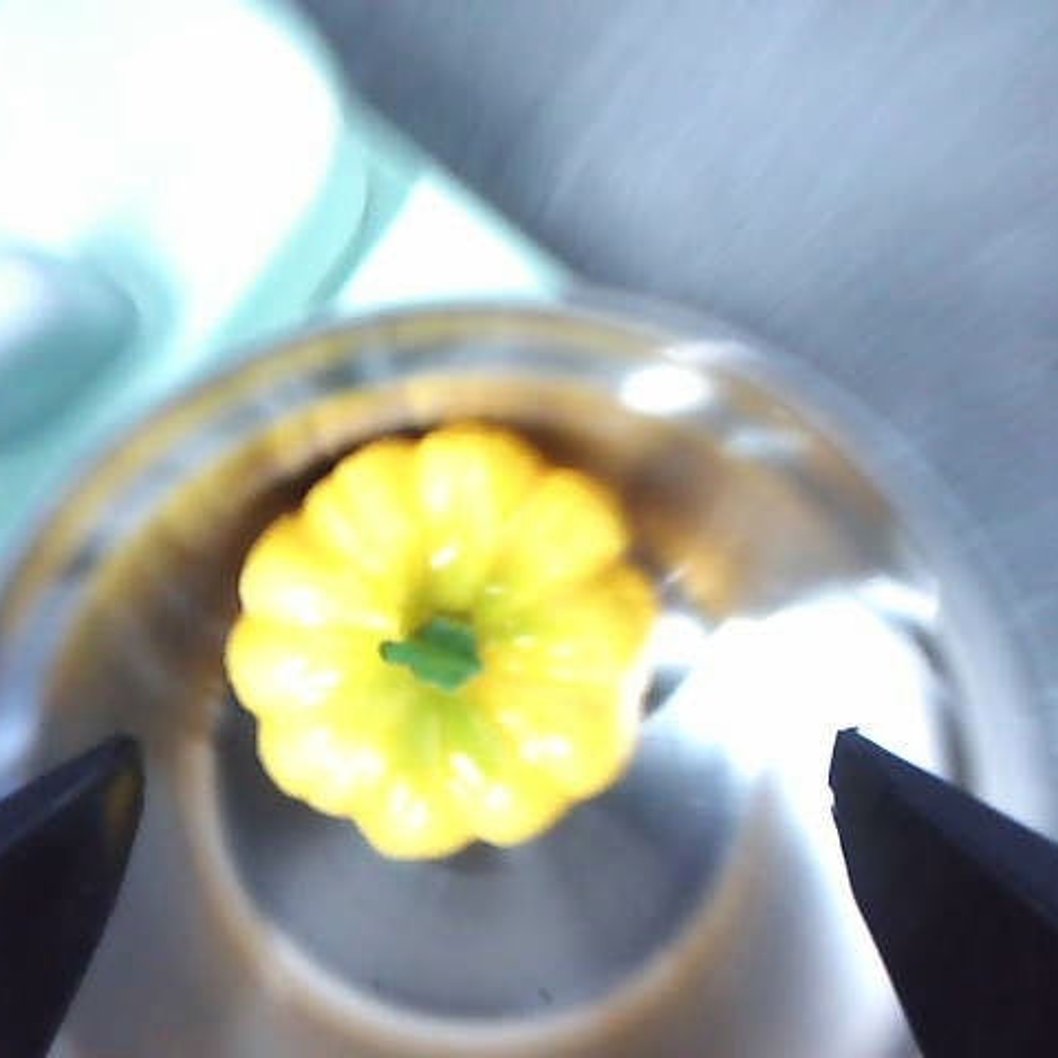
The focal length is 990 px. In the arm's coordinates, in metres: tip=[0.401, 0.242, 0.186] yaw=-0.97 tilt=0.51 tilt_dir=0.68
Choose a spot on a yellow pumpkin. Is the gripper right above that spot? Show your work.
Yellow pumpkin: at (439, 640)
Where the gripper would land: (500, 736)
Offset right in the picture ≈ -0.010 m
Offset up in the picture ≈ 0.016 m
Picture right, in the arm's axes = (cos(yaw), sin(yaw)) = (cos(-0.97), sin(-0.97)) = (0.565, -0.825)
Picture up, in the arm's axes = (-sin(yaw), cos(yaw)) = (0.825, 0.565)
Move = offset right × picture right + offset up × picture up = -0.010 × (0.565, -0.825) + 0.016 × (0.825, 0.565) = (0.008, 0.017) m
New position = tip + move = (0.401, 0.242) + (0.008, 0.017) = (0.409, 0.259) m
Length of the move = √(0.008² + 0.017²) = 0.019 m
Lined up (within 0.02 m)? 0.019 < 0.02, so yes
